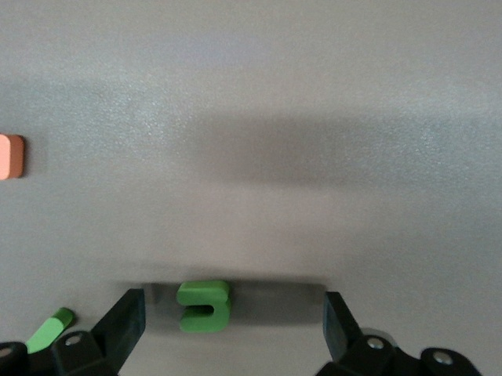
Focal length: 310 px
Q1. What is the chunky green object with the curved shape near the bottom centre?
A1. A letter- or number-shaped piece

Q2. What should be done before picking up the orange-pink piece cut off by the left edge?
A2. Move left to see it whole

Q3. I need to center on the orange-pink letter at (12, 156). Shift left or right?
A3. Left

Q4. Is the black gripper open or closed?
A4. Open

